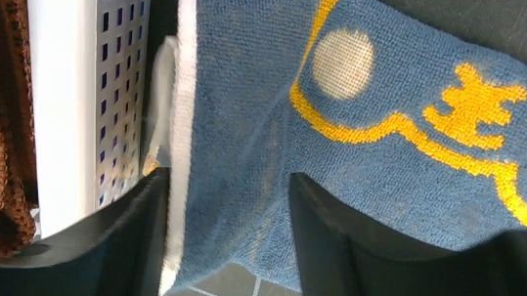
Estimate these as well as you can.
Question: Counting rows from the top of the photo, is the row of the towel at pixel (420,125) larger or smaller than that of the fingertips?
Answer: Smaller.

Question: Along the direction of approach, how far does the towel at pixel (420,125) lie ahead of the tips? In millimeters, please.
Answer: 18 mm.

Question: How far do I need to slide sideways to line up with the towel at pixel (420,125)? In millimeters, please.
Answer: 77 mm to the right.

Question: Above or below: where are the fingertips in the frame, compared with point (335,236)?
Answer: Above.

